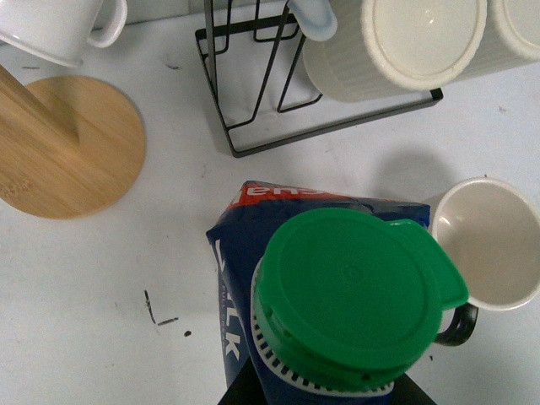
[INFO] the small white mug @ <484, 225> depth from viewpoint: 28.6 cm
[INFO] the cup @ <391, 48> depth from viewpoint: 17.8 cm
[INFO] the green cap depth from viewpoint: 5.5 cm
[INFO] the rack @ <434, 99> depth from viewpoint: 35.0 cm
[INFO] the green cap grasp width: 3.0 cm
